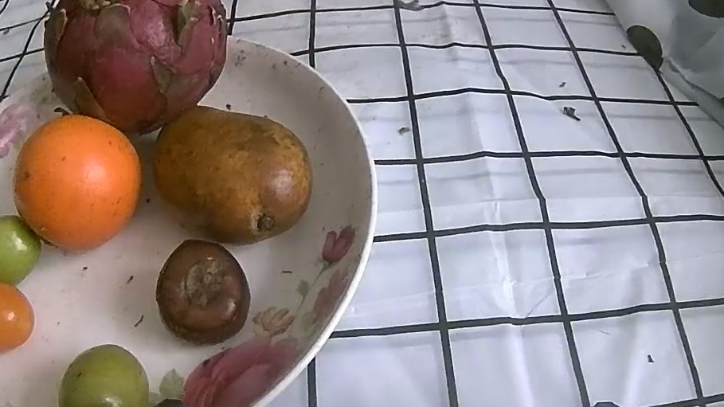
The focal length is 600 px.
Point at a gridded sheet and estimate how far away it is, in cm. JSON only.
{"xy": [478, 202], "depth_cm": 23.7}
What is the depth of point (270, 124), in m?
0.206
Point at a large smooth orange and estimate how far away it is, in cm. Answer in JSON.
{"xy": [77, 180], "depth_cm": 18.7}
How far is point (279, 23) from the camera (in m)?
0.305
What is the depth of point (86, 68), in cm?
18.6
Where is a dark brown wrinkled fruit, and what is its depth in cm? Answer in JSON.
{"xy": [203, 291], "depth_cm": 18.9}
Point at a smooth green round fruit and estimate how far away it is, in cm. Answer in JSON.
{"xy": [105, 387], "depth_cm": 16.0}
